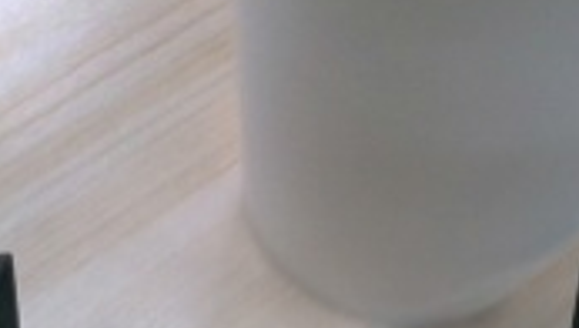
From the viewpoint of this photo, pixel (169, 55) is 15.1cm away.
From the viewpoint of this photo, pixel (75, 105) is 14.1cm away.
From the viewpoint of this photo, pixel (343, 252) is 11.2cm away.
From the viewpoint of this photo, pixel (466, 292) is 11.8cm away.
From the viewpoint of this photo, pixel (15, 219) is 12.5cm away.
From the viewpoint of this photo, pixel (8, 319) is 8.6cm away.
